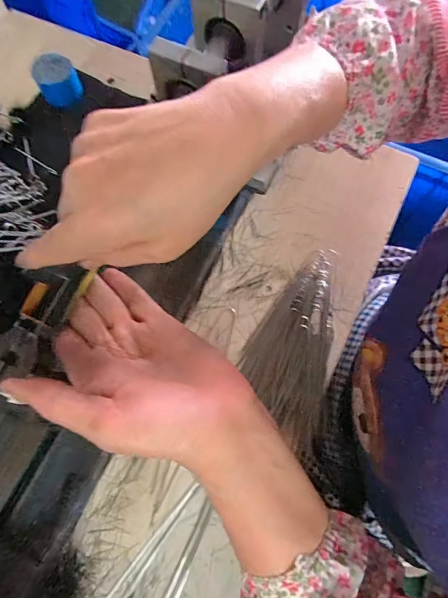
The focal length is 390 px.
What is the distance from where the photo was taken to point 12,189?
421 millimetres

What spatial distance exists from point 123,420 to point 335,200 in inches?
14.34

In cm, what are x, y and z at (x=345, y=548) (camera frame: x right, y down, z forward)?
(7.5, 15.4, 23.9)

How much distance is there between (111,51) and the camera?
515 mm

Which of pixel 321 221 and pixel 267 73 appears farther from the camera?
pixel 321 221

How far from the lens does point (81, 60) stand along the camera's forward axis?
50.5 cm

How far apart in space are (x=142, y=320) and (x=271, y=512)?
0.14 m

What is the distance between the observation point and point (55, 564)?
0.34 meters

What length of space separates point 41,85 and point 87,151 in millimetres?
365

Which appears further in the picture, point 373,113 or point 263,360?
point 263,360

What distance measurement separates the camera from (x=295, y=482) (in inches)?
9.17

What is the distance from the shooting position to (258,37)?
321 mm

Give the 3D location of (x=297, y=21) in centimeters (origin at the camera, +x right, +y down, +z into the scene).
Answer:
(7.0, -26.5, 37.0)

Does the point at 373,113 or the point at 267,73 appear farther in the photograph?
the point at 373,113

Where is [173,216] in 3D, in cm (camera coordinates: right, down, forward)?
(-2.5, -4.1, 19.2)

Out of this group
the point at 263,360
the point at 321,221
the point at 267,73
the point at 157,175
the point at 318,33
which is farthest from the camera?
the point at 321,221

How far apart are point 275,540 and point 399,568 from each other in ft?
0.32

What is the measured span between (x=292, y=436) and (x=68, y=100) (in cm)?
47.5

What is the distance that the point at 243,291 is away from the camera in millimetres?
420

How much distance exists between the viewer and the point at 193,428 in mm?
205

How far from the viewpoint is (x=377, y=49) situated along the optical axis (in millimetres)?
221

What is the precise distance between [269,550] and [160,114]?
0.785ft

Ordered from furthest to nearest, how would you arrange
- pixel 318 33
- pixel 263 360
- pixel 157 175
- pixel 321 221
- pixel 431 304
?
pixel 321 221
pixel 263 360
pixel 431 304
pixel 318 33
pixel 157 175
